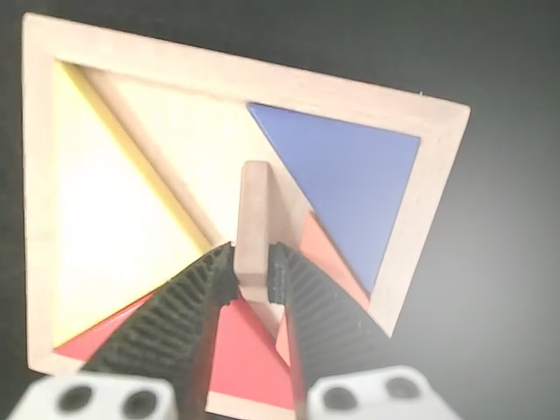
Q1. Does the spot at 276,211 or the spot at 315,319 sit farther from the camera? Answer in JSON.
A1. {"result": "spot at 276,211"}

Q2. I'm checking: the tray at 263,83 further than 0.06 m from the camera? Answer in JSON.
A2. {"result": true}

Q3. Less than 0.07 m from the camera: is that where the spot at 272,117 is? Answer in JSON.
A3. {"result": false}

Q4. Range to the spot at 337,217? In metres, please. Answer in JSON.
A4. {"result_m": 0.123}

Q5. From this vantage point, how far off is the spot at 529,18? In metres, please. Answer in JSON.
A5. {"result_m": 0.103}

